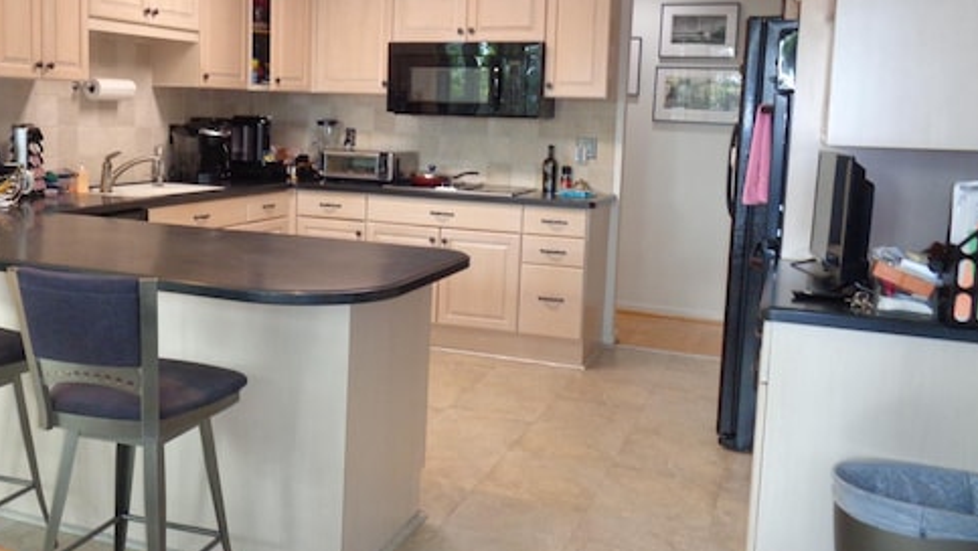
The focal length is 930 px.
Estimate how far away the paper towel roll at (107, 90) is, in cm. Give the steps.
Edge pixels: (84, 88), (137, 89)
Actual span ≈ 26.5 cm
Span in the image = √((137 − 84)² + (89 − 88)²) = 53 px
Depth = focal length × actual span ÷ span in the image = 930 × 26.5 ÷ 53 = 465.0 cm
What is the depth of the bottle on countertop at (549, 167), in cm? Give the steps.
Edge pixels: (549, 144), (549, 198)
Actual span ≈ 31.0 cm
Span in the image = 198 − 144 = 54 px
Depth = focal length × actual span ÷ span in the image = 930 × 31.0 ÷ 54 = 533.9 cm
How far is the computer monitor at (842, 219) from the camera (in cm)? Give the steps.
Edge pixels: (847, 153), (837, 288)
Actual span ≈ 38.0 cm
Span in the image = √((847 − 837)² + (288 − 153)²) = 135 px
Depth = focal length × actual span ÷ span in the image = 930 × 38.0 ÷ 135 = 261.8 cm
